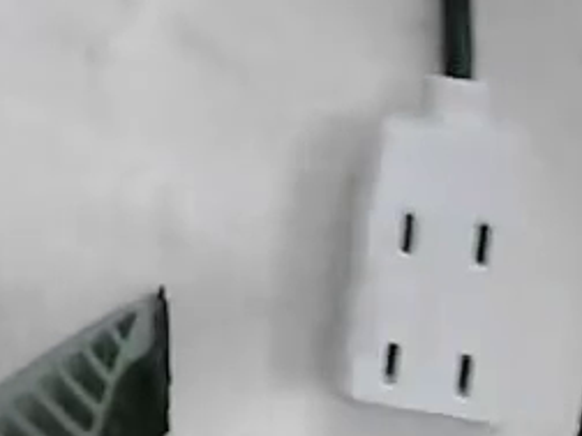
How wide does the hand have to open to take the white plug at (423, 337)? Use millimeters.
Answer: 25mm
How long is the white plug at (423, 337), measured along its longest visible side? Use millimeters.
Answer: 59mm
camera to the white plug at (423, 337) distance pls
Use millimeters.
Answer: 188mm
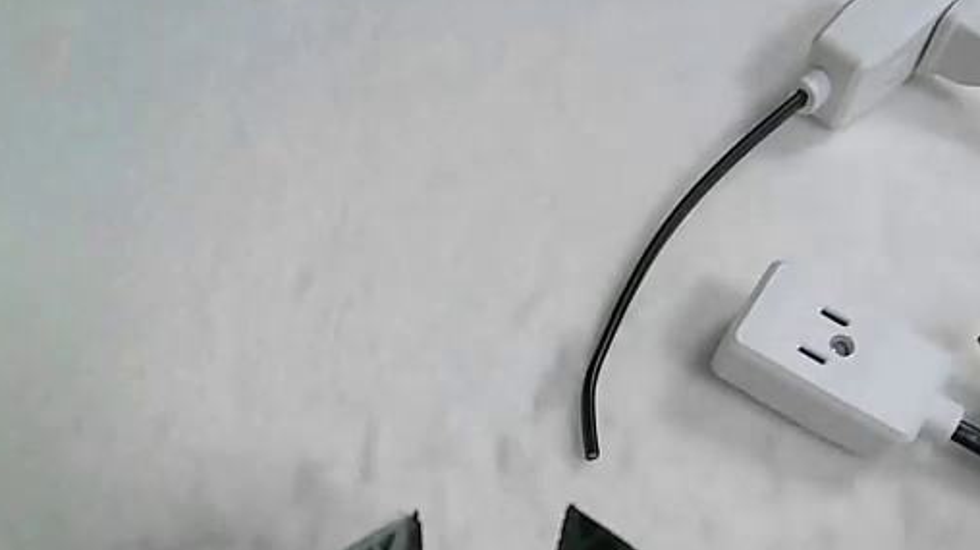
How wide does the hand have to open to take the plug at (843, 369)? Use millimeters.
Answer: 32mm
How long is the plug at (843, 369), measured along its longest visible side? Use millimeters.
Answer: 55mm
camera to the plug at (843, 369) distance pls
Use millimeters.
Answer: 207mm
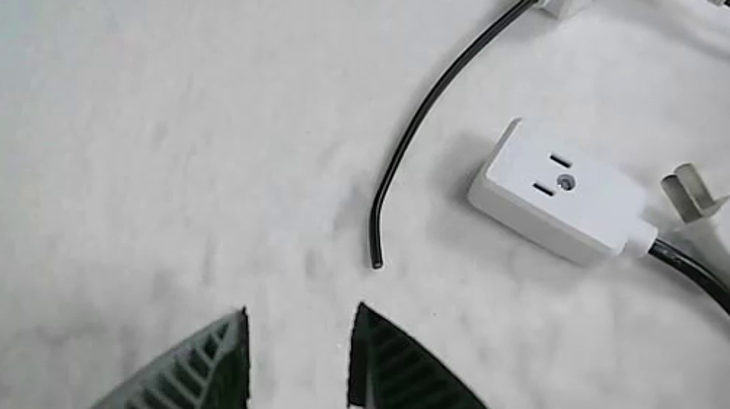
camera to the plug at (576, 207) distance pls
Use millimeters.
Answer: 207mm
